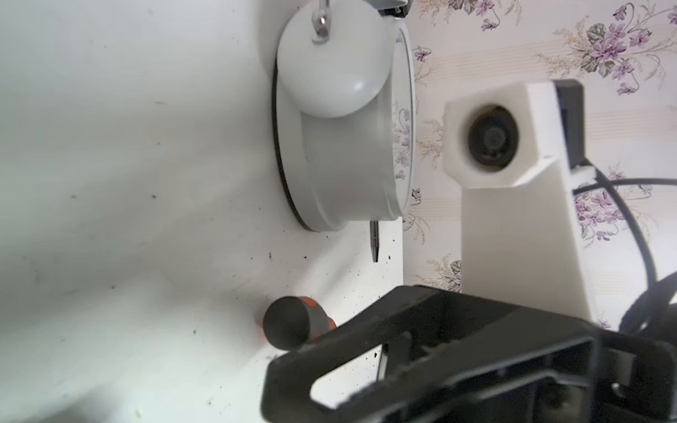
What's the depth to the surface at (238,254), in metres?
approx. 0.149 metres
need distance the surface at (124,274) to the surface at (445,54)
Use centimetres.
approx. 64.0 centimetres
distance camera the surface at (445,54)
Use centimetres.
approx. 63.6 centimetres
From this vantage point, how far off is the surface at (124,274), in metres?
approx. 0.097 metres
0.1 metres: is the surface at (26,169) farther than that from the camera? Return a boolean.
false
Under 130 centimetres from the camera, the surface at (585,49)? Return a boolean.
true
